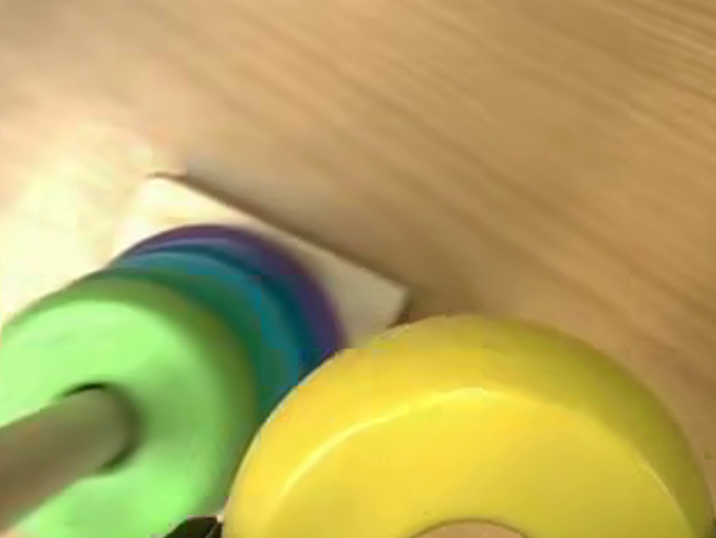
1. Tell me the distance from the viewpoint to the point at (446,238).
around 11.3 in
2. Is the camera more than 5 in away from the point at (576,282)? Return a boolean.
true
3. Please tell me the depth of the point at (319,393) as seen from the camera.
around 3.4 in
4. What's the depth to the point at (414,522)?
around 3.1 in
5. Distance from camera: which is greater, the point at (248,206) or the point at (245,335)?
the point at (248,206)
6. The point at (550,349) — depth?
around 3.2 in
7. Tell me how far it is between the point at (245,335) and the point at (248,206).
around 4.0 in
